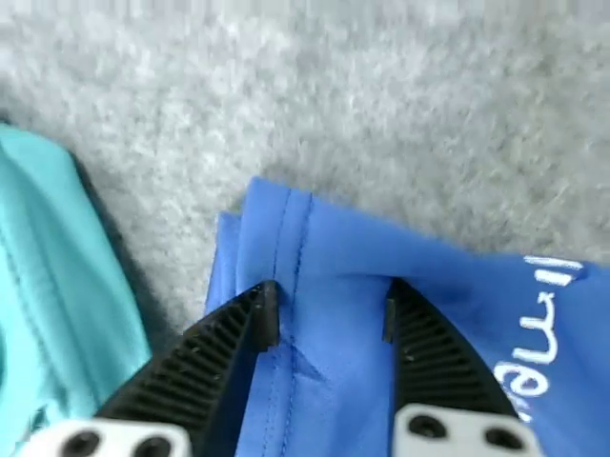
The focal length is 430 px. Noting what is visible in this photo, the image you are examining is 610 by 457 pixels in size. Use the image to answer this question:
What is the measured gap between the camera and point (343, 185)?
14.4cm

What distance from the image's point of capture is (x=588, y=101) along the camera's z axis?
0.129 metres

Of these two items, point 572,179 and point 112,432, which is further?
point 572,179

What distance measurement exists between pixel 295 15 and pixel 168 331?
0.120m

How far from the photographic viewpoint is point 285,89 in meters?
0.138

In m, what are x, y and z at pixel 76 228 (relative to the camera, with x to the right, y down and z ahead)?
(-0.074, 0.001, 0.148)

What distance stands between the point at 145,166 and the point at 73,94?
0.033 meters

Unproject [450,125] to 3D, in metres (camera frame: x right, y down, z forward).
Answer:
(0.049, -0.031, 0.135)

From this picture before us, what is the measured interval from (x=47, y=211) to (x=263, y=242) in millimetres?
73

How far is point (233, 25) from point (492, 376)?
0.393ft

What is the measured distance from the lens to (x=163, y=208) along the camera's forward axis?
15.4 centimetres

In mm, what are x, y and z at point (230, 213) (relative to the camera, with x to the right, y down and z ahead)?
(-22, -4, 151)

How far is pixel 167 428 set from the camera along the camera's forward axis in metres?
0.074

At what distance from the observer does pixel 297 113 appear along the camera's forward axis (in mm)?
140

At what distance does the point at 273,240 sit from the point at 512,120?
0.082 meters

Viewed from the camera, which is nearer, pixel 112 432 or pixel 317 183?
pixel 112 432

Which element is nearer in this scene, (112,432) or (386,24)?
(112,432)

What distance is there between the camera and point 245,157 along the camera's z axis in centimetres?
14.6

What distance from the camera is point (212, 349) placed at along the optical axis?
0.334 feet

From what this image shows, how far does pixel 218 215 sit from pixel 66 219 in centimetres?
5.1

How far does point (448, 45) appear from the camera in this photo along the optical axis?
129mm
